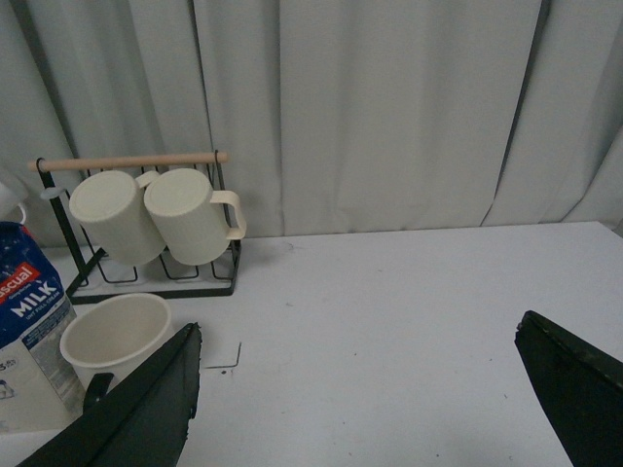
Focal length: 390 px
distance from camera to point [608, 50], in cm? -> That's 47.5 cm.
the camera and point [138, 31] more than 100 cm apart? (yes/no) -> No
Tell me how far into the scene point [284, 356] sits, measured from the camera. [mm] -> Looks like 426 mm.
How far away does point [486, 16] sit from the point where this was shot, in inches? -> 17.9 in or so.
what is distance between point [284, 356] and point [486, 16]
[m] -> Around 0.459 m, point to point.
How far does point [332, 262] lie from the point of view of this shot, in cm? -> Maybe 57.8 cm.
